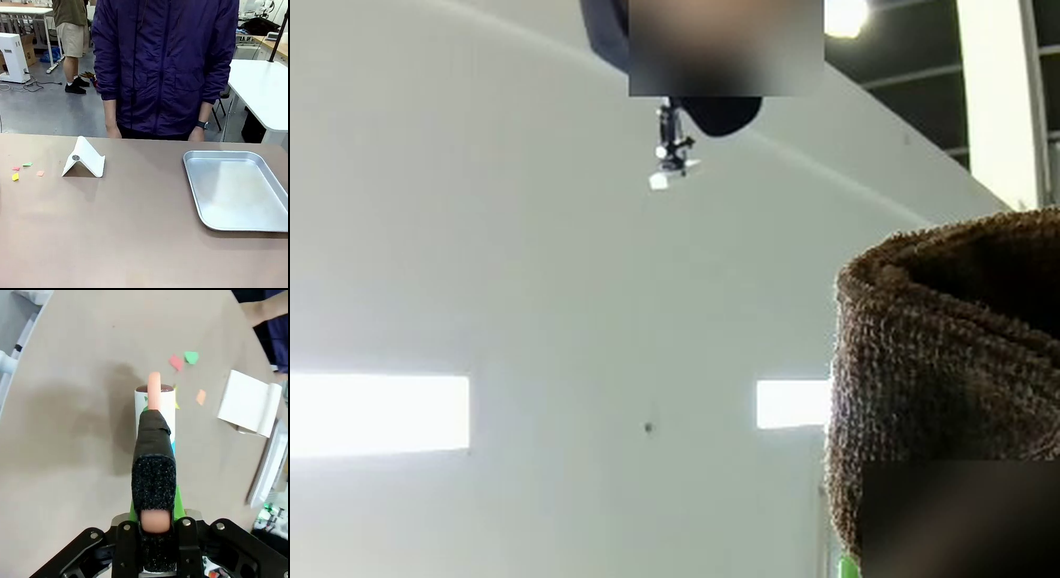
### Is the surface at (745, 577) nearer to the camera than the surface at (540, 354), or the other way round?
surface at (540, 354)

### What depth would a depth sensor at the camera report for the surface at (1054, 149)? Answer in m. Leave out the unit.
5.88

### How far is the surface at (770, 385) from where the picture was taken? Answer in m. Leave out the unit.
2.69

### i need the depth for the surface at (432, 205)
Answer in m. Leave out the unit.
1.73

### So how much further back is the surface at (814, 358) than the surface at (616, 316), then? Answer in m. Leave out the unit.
0.77

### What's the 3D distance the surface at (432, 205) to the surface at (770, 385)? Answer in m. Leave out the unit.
1.43

